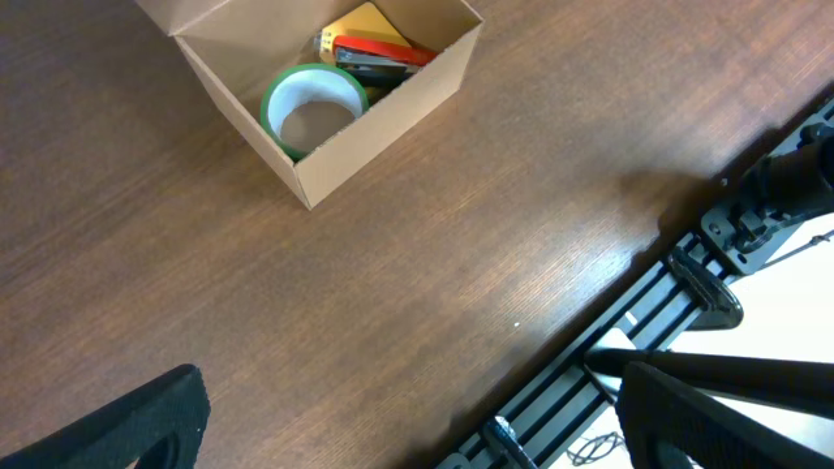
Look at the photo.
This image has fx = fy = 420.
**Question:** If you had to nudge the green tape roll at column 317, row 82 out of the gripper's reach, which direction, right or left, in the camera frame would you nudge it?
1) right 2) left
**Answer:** 2

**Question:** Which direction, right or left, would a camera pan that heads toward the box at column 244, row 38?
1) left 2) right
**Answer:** 1

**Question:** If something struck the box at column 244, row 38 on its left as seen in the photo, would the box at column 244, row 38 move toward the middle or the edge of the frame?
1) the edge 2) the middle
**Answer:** 2

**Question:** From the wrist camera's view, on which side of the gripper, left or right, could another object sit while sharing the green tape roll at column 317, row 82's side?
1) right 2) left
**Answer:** 2

